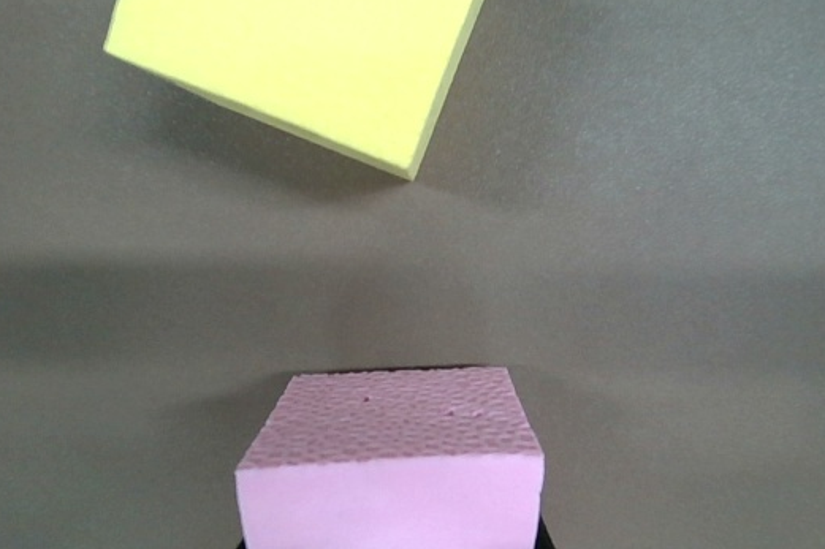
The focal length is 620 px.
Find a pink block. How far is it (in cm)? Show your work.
Location: (391, 484)
Opposite edges: (243, 521), (537, 521)
Size in pixels = 537 - 243 = 294 px
Real size ≈ 5.6 cm
Distance = focal length · real size / size in pixels = 620 · 5.6 / 294 = 11.8 cm
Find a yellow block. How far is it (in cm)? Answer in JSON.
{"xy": [317, 26], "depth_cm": 11.1}
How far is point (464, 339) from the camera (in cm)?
18.3
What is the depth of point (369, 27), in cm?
11.1
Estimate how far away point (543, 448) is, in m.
0.189
